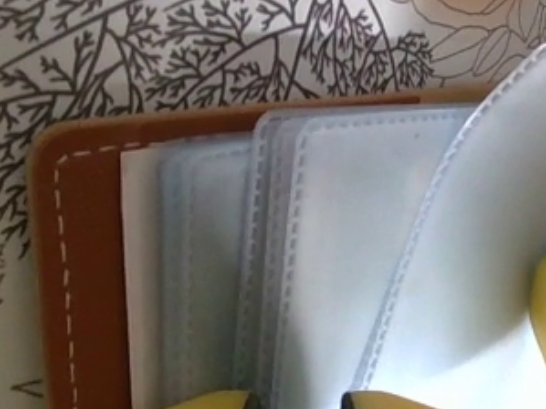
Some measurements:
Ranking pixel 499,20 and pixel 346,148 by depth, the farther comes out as pixel 499,20.
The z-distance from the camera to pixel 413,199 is 10.5 centimetres.
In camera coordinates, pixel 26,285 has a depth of 8.4 centimetres.
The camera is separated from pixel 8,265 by 8.2 centimetres.
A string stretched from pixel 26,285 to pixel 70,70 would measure 2.6 centimetres.
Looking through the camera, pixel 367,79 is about 10.6 centimetres away.
